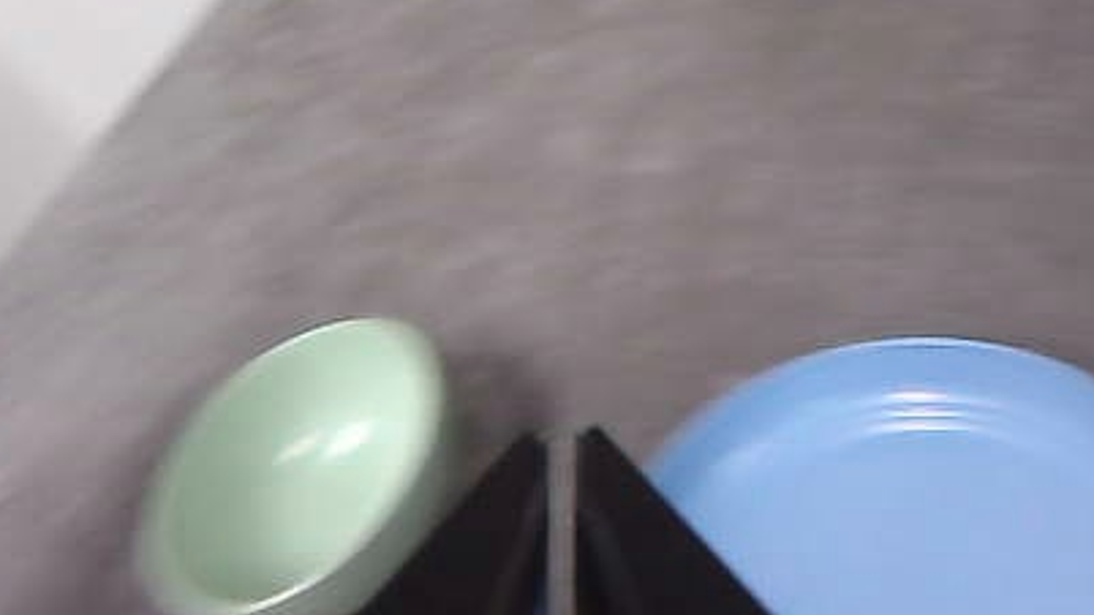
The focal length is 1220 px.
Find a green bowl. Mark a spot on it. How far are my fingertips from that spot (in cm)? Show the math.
Where the fingertips would meet: pixel (565, 473), depth ~ 12.3 cm
Green bowl: pixel (300, 483), depth ~ 55.2 cm
Forward = object depth - fingertip depth = 55.2 - 12.3 = 42.9 cm
Right of the fingertips ~ -11.5 cm
Down from the fingertips ~ 10.7 cm
Distance = sqrt(forward**2 + right**2 + down**2) = sqrt(42.9**2 + (-11.5)**2 + 10.7**2) = 45.7 cm
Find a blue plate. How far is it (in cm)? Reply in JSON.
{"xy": [959, 515], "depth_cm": 39.5}
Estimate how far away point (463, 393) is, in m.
0.557
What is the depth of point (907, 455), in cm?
41.8
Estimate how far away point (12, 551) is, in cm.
63.8
